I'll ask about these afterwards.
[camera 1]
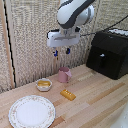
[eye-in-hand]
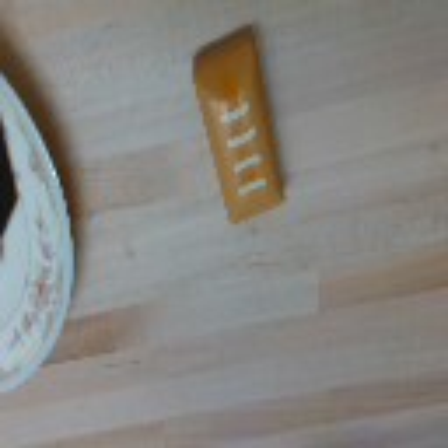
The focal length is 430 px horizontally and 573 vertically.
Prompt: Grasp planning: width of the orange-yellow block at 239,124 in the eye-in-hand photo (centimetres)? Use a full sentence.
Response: In reality, the orange-yellow block at 239,124 in the eye-in-hand photo is 4.4cm wide.

